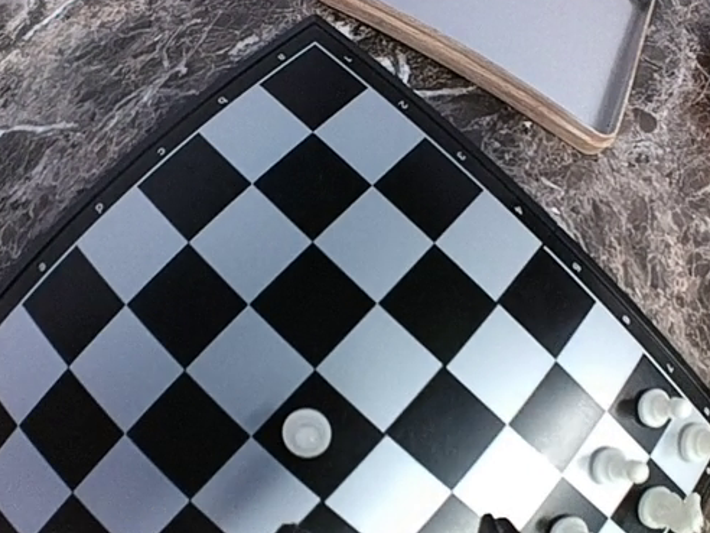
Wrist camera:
foreground pick, the tray at x=513, y=5 vs the spot at x=517, y=516 - the spot at x=517, y=516
the spot at x=196, y=369 distance from lens - 160 millimetres
the spot at x=514, y=231 compared to the spot at x=381, y=519, nearer - the spot at x=381, y=519
estimated depth of the spot at x=615, y=416 - 172 millimetres
the spot at x=586, y=87 depth from viewpoint - 230 millimetres
sensor-to-spot at x=554, y=259 distance - 186 millimetres
spatial distance the tray at x=513, y=5 to the spot at x=196, y=369 - 241 millimetres
straight-line distance the spot at x=615, y=416 to the spot at x=514, y=231 - 85 millimetres
